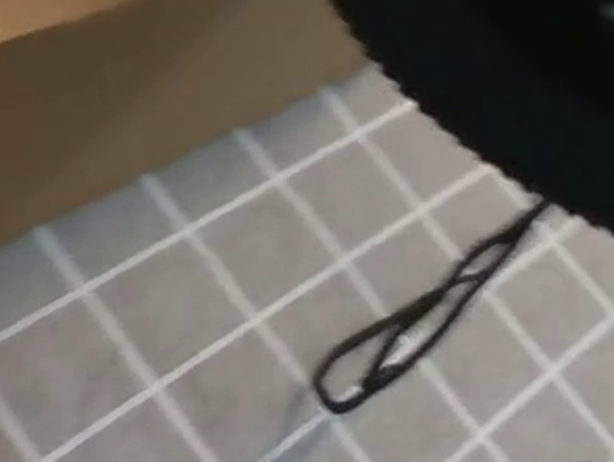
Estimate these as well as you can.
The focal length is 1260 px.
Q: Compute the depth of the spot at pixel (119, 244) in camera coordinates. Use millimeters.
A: 413 mm or so.
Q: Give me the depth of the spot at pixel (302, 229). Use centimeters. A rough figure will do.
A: The spot at pixel (302, 229) sits about 46 cm away.
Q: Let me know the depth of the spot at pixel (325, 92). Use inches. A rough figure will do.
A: About 20 in from the camera.
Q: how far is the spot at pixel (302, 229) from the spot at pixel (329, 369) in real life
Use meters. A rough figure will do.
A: Roughly 0.06 m.
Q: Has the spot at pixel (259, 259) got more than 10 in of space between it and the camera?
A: Yes
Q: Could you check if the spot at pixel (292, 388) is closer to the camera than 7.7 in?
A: No
